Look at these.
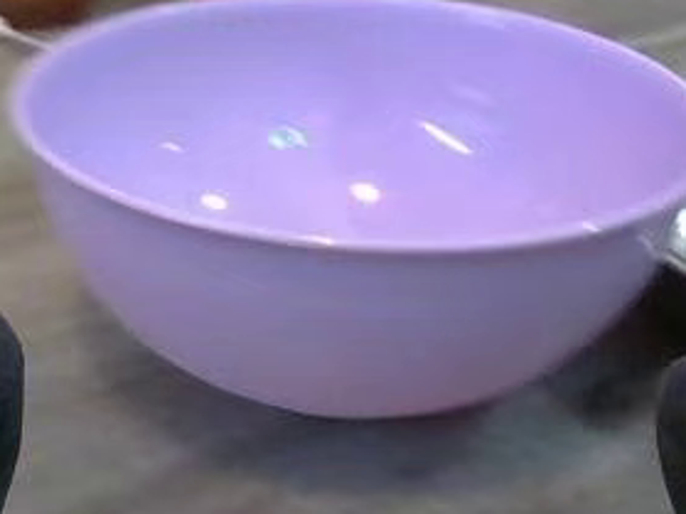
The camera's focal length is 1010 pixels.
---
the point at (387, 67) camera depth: 25.9 centimetres
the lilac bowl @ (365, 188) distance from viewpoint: 25.4 centimetres
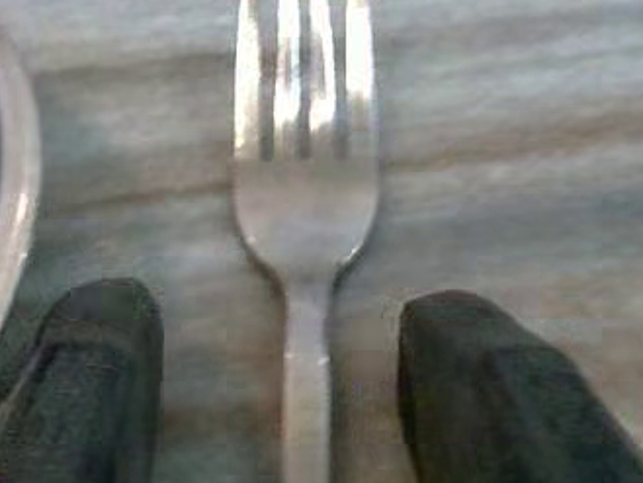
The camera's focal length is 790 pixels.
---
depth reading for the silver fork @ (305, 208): 11.9 centimetres
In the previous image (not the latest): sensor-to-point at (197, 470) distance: 18.6 centimetres
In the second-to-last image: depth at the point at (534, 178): 24.1 centimetres
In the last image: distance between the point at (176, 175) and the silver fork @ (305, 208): 2.2 centimetres
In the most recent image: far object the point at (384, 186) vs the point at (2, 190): the point at (384, 186)
